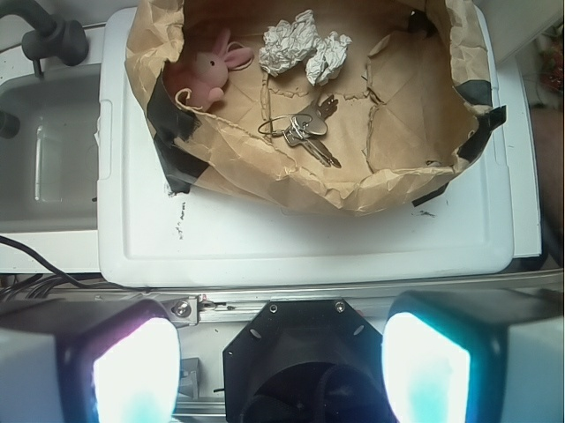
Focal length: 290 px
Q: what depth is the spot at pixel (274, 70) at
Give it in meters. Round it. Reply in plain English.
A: Along the camera's viewing axis, the spot at pixel (274, 70) is 0.27 meters out.
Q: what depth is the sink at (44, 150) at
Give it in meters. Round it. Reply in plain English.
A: Along the camera's viewing axis, the sink at (44, 150) is 0.31 meters out.
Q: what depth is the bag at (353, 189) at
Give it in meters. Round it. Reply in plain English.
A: Along the camera's viewing axis, the bag at (353, 189) is 0.16 meters out.
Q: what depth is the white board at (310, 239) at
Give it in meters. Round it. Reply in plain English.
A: Along the camera's viewing axis, the white board at (310, 239) is 0.28 meters out.
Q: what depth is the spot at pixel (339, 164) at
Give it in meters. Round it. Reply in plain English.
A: Along the camera's viewing axis, the spot at pixel (339, 164) is 0.28 meters out.
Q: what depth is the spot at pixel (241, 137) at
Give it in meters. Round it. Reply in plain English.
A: Along the camera's viewing axis, the spot at pixel (241, 137) is 0.16 meters out.
